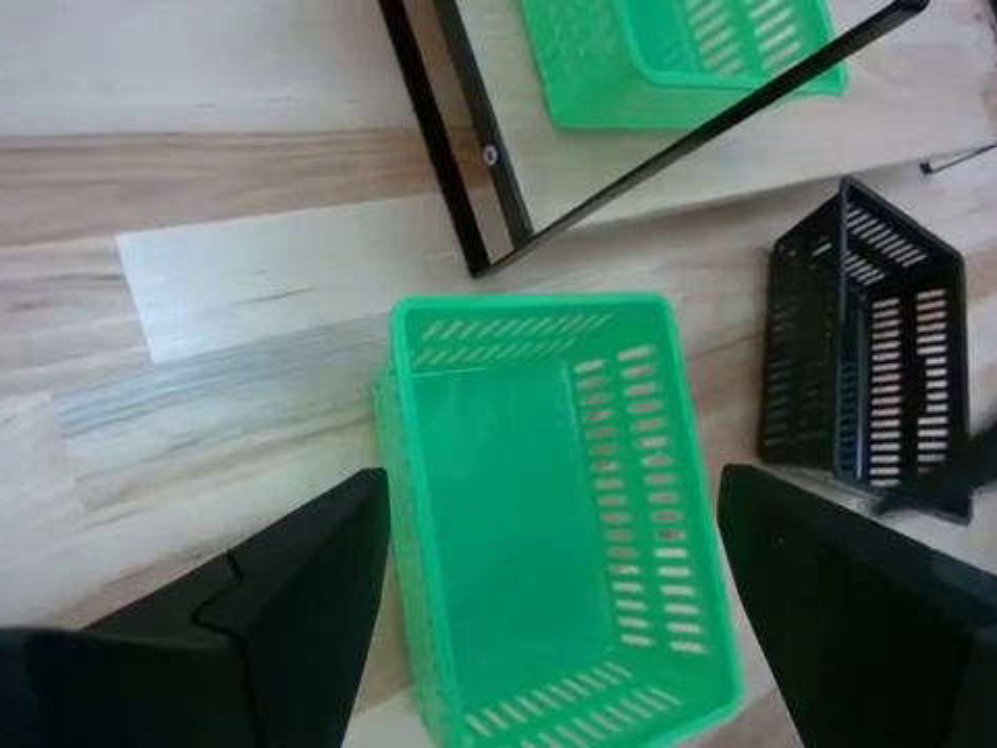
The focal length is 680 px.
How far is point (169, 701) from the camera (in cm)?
4.7
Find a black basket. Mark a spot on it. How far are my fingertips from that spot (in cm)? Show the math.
Where the fingertips would meet: pixel (555, 498), depth ~ 11.0 cm
Black basket: pixel (890, 323), depth ~ 38.3 cm
Forward = object depth - fingertip depth = 38.3 - 11.0 = 27.3 cm
Right of the fingertips ~ 21.8 cm
Down from the fingertips ~ -5.2 cm
Straight-line distance = sqrt(forward**2 + right**2 + down**2) = sqrt(27.3**2 + 21.8**2 + (-5.2)**2) = 35.3 cm
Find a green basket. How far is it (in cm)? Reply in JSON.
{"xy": [572, 640], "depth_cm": 27.6}
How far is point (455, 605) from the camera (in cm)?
25.3
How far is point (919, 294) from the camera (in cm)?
37.3
